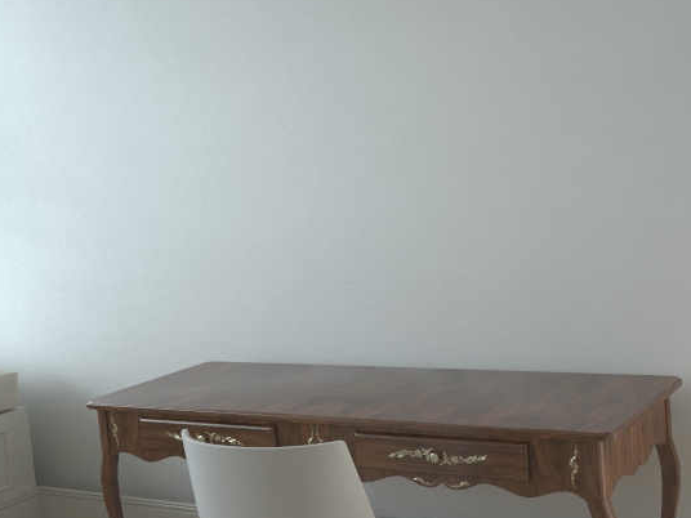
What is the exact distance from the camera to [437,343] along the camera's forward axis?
317 centimetres

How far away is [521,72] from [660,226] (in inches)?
20.8

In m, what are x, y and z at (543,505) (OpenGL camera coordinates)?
(0.53, -0.66, -3.07)

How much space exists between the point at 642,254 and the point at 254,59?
50.0 inches

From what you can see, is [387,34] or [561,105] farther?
[387,34]

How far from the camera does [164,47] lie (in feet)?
11.6

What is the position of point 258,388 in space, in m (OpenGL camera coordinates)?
(-0.23, -0.34, -3.01)

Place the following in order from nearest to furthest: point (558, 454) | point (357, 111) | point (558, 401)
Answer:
point (558, 454) < point (558, 401) < point (357, 111)

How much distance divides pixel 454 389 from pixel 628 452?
0.48 meters

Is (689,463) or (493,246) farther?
(493,246)

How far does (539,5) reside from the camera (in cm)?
290

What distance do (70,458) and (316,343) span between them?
115 cm

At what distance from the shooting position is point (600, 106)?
9.35 feet

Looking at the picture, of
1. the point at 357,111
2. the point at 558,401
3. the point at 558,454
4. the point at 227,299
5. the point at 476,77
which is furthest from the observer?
the point at 227,299

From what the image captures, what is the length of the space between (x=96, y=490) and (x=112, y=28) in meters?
1.56

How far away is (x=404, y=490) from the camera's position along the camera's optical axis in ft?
10.8

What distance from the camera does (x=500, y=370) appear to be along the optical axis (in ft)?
9.77

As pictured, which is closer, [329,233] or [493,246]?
[493,246]

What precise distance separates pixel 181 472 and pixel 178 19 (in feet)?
4.74

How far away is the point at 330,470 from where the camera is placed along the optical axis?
222cm

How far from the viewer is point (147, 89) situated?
359 cm

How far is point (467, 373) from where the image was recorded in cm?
298

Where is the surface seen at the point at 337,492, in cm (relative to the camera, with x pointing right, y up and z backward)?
(-2, -46, -223)
